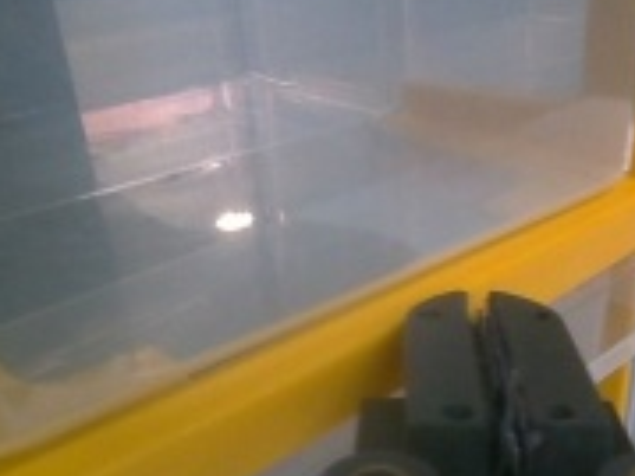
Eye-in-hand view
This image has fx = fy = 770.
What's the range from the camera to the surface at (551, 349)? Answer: Roughly 8.3 cm.
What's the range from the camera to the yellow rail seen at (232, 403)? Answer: Roughly 8.7 cm.
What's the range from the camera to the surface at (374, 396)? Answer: Roughly 8.6 cm.
